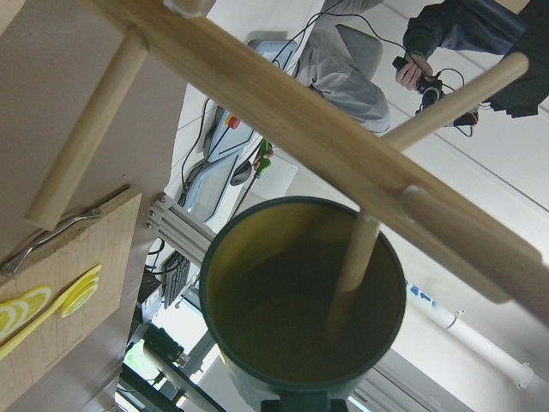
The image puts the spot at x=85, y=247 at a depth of 48.1 cm.
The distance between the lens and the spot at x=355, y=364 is 18.9 cm.
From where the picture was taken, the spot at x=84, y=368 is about 87.8 cm away.
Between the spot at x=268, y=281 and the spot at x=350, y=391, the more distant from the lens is the spot at x=268, y=281.
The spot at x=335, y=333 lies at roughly 19.7 cm from the camera.
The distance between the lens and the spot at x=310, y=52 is 151.4 cm.
